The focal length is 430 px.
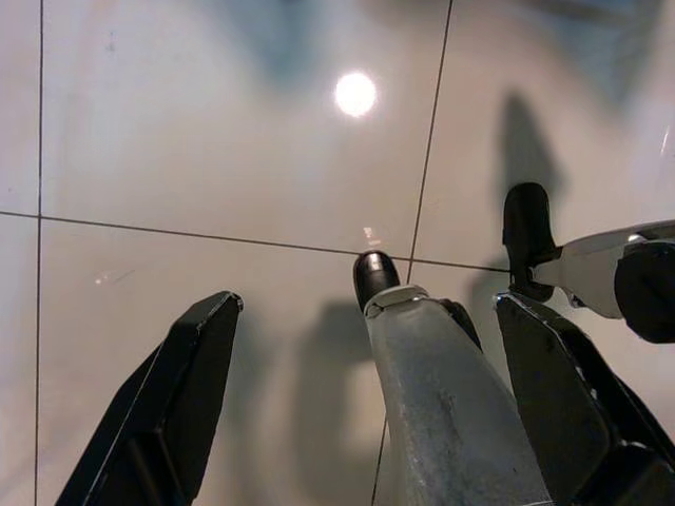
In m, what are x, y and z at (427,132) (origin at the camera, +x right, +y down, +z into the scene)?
(0.131, -0.183, 0.654)

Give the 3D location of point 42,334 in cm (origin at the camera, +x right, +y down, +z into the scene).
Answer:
(-45.4, 12.6, 64.9)

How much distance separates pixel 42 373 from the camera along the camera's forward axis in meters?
0.66

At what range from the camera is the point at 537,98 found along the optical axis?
0.66 m

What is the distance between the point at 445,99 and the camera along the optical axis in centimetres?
65.2

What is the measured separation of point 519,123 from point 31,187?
2.437 feet

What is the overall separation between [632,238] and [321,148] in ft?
1.37

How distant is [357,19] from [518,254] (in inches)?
16.60

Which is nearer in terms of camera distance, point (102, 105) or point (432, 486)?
point (432, 486)

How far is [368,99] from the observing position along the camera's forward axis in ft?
2.12

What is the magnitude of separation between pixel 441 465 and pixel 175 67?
65.1 cm

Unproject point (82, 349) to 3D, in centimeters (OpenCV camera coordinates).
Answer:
(-39.7, 15.0, 65.5)

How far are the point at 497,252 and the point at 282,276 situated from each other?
341mm

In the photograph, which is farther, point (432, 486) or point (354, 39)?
point (354, 39)

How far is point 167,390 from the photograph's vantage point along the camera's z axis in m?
0.07

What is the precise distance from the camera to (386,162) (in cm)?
65.5

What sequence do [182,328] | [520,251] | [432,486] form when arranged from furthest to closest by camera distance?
1. [520,251]
2. [432,486]
3. [182,328]

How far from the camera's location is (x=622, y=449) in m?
0.07

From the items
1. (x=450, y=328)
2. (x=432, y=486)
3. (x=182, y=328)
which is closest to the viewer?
(x=182, y=328)

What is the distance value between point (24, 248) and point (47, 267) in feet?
0.14

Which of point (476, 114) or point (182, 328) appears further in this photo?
point (476, 114)

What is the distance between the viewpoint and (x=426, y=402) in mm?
192

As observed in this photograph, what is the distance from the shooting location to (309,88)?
2.096 feet
